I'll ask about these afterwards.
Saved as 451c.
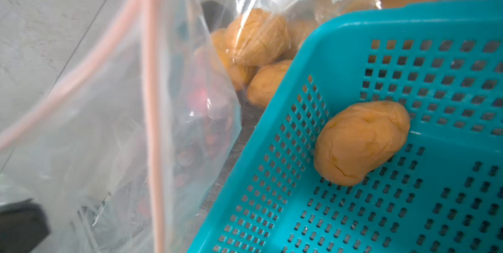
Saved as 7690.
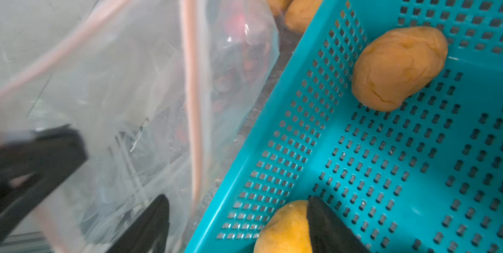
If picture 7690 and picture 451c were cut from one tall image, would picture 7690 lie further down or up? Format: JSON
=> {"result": "down"}
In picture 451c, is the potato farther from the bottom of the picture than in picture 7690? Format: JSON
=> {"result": "no"}
